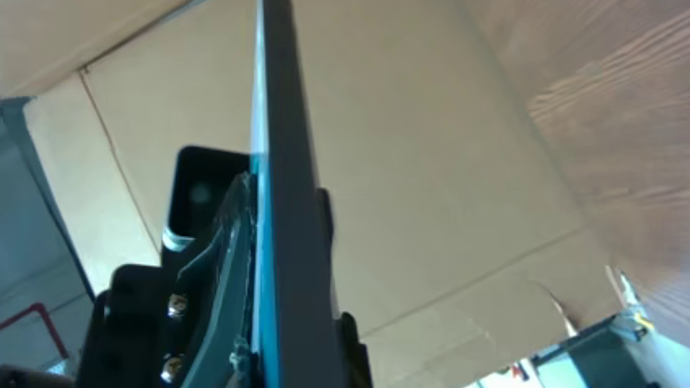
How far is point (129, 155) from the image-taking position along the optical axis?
947mm

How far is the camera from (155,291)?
183 mm

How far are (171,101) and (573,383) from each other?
318.1cm

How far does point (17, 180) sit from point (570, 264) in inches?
138.36

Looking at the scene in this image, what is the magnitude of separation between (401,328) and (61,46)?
74.7cm

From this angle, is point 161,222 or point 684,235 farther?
point 161,222

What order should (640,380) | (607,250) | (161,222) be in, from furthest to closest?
(640,380) → (161,222) → (607,250)

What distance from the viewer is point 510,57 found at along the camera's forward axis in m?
0.84

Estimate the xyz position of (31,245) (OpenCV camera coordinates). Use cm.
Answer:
(-202.6, 33.2, 327.6)

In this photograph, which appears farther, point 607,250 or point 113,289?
point 607,250

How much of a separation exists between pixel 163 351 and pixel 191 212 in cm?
6.1

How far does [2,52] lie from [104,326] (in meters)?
0.81

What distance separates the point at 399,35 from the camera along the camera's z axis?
3.019 feet

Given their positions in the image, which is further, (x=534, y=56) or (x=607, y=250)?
(x=607, y=250)

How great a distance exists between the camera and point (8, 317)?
10.034 ft

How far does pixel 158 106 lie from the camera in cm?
94.6

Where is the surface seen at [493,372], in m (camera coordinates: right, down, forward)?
(0.244, 0.294, 0.889)

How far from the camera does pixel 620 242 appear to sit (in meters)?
0.81

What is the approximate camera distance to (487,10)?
82.3cm

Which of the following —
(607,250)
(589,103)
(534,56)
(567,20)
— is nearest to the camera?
(567,20)

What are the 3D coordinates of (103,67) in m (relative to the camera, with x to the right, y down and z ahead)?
(-0.452, -0.236, 0.956)

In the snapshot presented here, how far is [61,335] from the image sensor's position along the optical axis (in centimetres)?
324.9

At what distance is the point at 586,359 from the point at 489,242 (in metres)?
2.80
